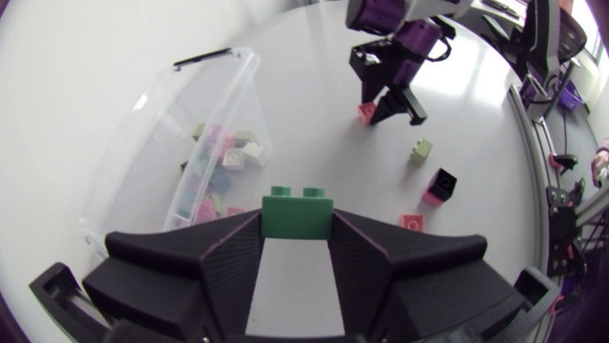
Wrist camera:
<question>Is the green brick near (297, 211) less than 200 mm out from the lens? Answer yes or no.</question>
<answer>Yes</answer>
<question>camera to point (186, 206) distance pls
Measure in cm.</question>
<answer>14.4</answer>
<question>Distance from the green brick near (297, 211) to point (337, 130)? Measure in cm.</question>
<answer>28.9</answer>
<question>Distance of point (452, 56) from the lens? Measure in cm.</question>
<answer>42.4</answer>
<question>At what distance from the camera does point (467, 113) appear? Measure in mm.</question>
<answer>325</answer>
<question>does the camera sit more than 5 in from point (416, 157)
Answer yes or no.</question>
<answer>Yes</answer>
